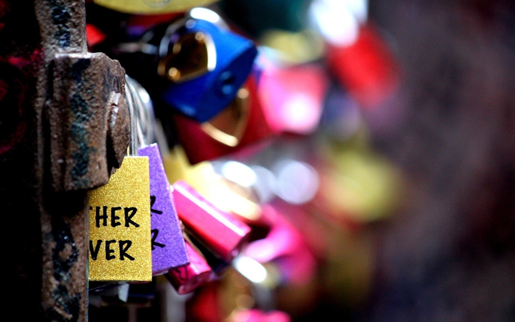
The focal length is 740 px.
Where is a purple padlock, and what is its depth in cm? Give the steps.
Pixel: (163, 217)
Edges: (152, 144), (170, 269)
Span in pixels = sqrt((170 - 152)^2 + (269 - 144)^2) = 126 px
True span ≈ 3.5 cm
Depth = focal length * true span / span in pixels = 740 * 3.5 / 126 = 20.6 cm
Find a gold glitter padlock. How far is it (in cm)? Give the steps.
Pixel: (122, 225)
Edges: (116, 280), (130, 156)
Span in pixels = sqrt((130 - 116)^2 + (280 - 156)^2) = 125 px
True span ≈ 3.2 cm
Depth = focal length * true span / span in pixels = 740 * 3.2 / 125 = 18.9 cm
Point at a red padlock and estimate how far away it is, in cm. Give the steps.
Pixel: (225, 128)
Edges: (184, 148), (261, 110)
Span in pixels = sqrt((261 - 184)^2 + (148 - 110)^2) = 86 px
True span ≈ 3.2 cm
Depth = focal length * true span / span in pixels = 740 * 3.2 / 86 = 27.5 cm
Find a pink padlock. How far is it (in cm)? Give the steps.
Pixel: (209, 222)
Edges: (173, 187), (240, 249)
Span in pixels = sqrt((240 - 173)^2 + (249 - 187)^2) = 91 px
True span ≈ 2.9 cm
Depth = focal length * true span / span in pixels = 740 * 2.9 / 91 = 23.6 cm
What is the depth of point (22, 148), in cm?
16.8
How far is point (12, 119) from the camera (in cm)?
16.9
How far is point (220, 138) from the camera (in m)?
0.270
